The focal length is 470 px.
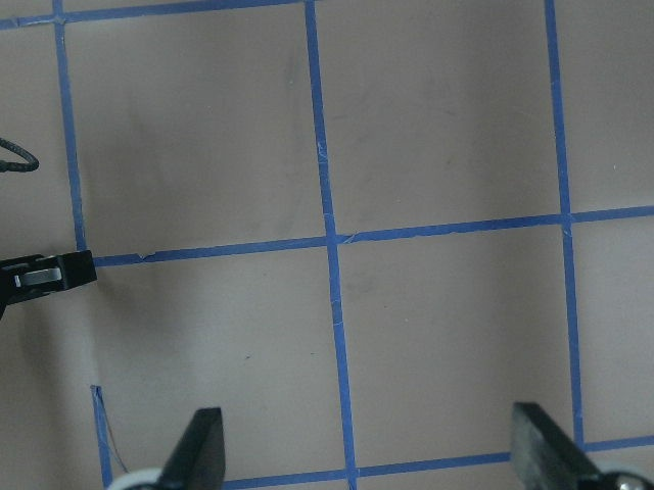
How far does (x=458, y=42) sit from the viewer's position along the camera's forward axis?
18.49 inches

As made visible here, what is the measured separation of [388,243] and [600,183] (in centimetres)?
22.4

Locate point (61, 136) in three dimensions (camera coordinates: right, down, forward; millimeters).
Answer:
(-261, -108, 463)

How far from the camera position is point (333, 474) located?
48.7 centimetres

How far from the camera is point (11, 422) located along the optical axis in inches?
18.60

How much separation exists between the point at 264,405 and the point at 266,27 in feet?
1.239

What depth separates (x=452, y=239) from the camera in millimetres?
480

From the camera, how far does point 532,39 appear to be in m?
0.472

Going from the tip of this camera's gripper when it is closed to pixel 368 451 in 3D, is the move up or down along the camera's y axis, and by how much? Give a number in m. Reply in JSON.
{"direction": "down", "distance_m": 0.153}

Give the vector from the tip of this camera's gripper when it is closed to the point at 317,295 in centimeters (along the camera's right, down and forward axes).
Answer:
(-2.3, -0.8, 31.8)

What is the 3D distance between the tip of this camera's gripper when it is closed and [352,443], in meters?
0.357

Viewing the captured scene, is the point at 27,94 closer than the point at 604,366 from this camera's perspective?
Yes

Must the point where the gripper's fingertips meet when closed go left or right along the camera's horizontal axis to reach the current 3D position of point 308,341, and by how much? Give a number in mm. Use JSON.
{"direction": "left", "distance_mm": 33}

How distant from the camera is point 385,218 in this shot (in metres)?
0.477

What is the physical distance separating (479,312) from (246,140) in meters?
0.292

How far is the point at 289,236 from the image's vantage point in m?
0.475

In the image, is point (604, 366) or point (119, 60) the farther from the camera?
point (604, 366)

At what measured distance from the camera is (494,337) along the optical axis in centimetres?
48.6

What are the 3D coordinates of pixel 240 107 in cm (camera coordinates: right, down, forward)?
(-8.6, -13.7, 46.7)

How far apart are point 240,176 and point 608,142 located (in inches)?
14.67

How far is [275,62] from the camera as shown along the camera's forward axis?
18.34 inches

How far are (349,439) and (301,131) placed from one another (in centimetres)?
31.7

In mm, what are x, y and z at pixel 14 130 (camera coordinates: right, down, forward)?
(-306, -114, 461)

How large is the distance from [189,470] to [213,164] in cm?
39.0
